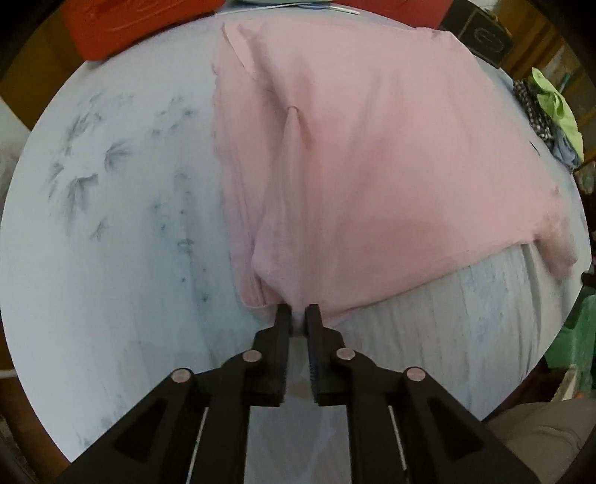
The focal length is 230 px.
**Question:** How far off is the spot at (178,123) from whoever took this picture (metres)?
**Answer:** Around 0.158 metres

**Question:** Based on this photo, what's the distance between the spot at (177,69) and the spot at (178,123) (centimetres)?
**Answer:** Around 8.9 centimetres

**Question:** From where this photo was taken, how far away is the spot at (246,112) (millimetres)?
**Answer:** Around 147 millimetres

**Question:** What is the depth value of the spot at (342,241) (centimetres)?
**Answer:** Around 14.4 centimetres

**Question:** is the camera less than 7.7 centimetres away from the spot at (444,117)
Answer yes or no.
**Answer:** No

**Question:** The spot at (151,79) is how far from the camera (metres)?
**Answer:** Around 0.161 metres

